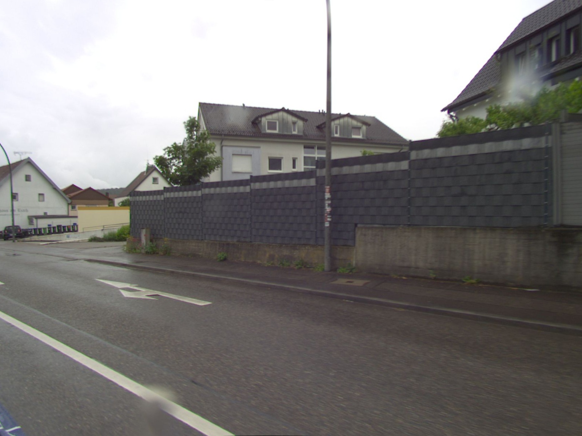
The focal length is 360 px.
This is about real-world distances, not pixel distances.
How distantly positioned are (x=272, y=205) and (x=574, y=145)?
6.94 metres

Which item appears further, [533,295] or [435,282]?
[435,282]

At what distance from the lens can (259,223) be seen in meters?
11.1

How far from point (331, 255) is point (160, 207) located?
8480mm

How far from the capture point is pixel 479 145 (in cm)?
729

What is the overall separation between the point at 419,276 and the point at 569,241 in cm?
261

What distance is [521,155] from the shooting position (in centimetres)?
691

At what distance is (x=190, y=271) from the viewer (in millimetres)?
10625

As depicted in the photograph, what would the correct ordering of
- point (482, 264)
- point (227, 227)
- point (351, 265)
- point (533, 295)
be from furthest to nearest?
point (227, 227), point (351, 265), point (482, 264), point (533, 295)

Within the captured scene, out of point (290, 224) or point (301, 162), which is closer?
point (290, 224)

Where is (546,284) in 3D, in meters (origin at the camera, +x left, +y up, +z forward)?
(-4.44, -1.13, 6.59)

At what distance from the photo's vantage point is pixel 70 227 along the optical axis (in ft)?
160

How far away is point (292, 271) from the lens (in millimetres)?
9906

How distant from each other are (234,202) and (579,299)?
8.88 meters

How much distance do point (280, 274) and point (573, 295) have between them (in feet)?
19.7

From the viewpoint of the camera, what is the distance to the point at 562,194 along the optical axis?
6.54 metres

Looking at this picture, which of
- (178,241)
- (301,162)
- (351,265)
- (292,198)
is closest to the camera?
(351,265)

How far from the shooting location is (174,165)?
16948 millimetres

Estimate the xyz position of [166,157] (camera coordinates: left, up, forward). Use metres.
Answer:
(5.62, 2.65, 16.03)

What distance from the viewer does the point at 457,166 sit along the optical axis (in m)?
7.59

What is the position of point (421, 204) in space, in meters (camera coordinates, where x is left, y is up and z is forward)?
(-2.82, 0.28, 8.06)

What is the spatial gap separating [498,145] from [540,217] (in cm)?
147

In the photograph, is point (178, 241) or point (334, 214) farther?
point (178, 241)
